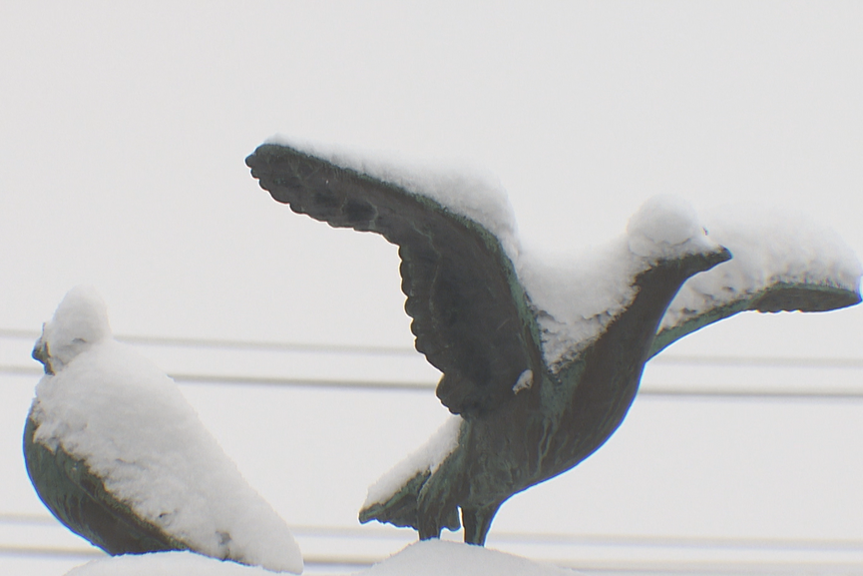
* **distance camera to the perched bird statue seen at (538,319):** 34 inches
